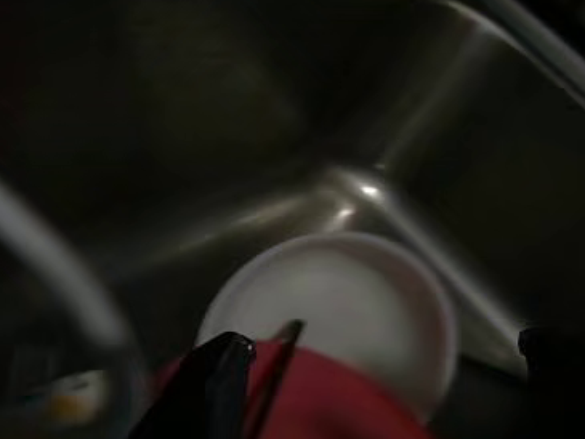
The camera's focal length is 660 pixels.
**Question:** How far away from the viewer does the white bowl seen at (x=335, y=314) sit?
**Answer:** Approximately 408 mm

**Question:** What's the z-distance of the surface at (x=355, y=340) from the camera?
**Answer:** Approximately 410 mm

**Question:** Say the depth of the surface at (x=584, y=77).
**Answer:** Approximately 456 mm

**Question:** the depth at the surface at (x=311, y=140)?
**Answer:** Approximately 491 mm

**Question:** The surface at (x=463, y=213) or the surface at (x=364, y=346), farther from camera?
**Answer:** The surface at (x=463, y=213)

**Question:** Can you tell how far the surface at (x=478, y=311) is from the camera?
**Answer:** Approximately 512 mm

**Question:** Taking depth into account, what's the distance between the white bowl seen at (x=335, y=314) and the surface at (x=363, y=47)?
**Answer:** Approximately 182 mm

